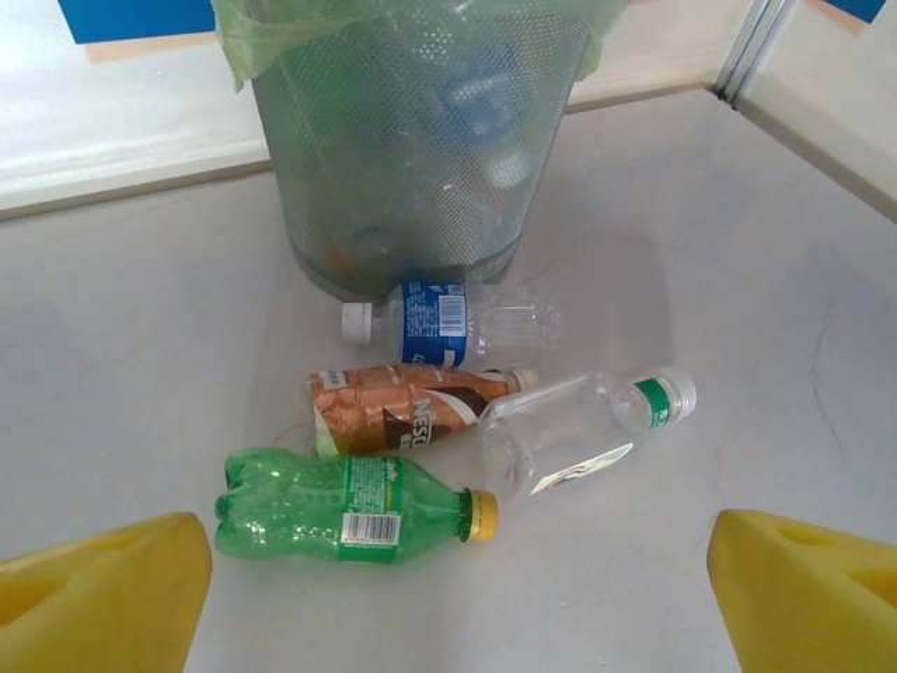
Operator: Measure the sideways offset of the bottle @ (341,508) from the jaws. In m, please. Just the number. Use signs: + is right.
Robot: -0.061
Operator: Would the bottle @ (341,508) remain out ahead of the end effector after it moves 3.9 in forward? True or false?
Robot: true
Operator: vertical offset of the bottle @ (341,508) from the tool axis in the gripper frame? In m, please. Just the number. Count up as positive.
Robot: -0.140
